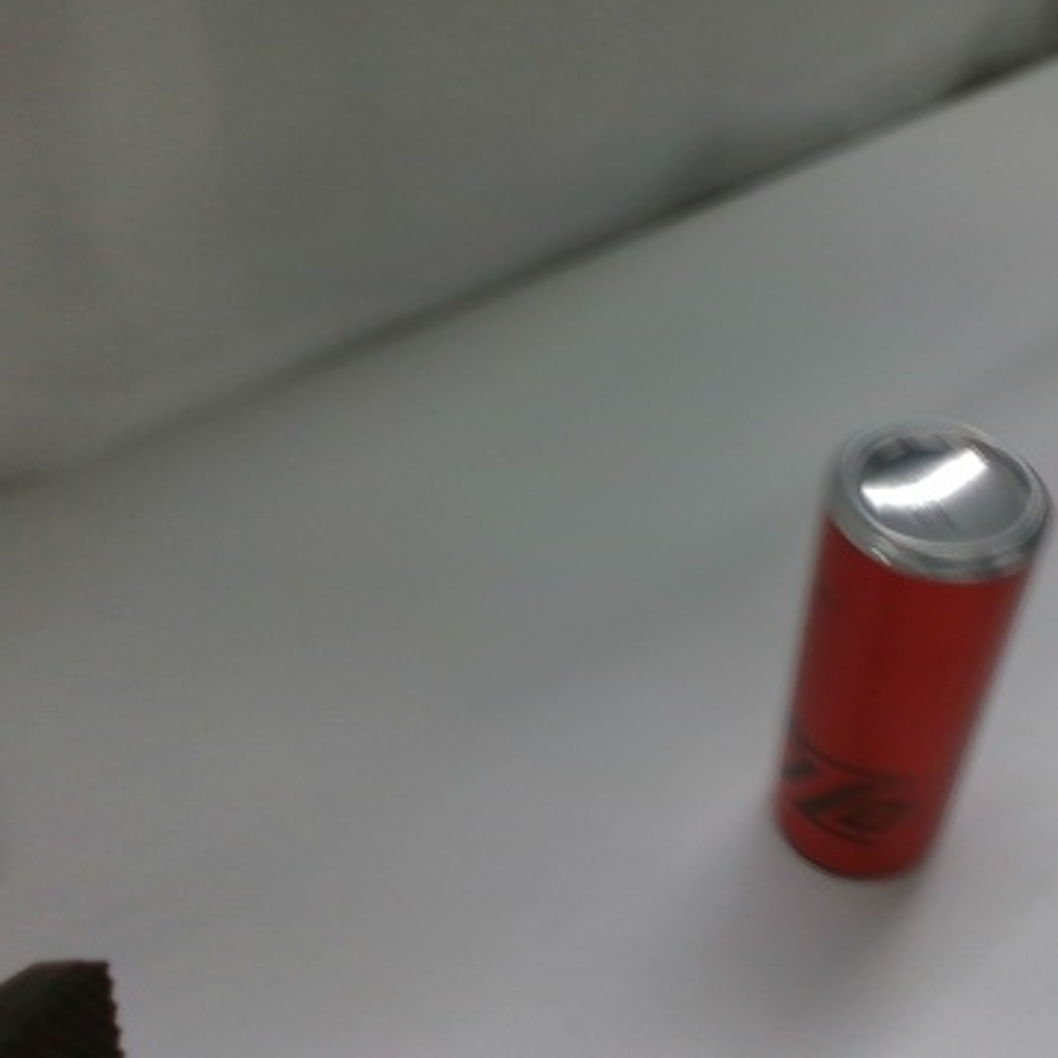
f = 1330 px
Question: Looking at the red can located at (932, 529), how wide is it, in inches? A rough figure will do.
Answer: 2 inches

Question: Tell me the distance between the camera and the red can located at (932, 529). (in inches) A rough figure will do.
Answer: 11 inches

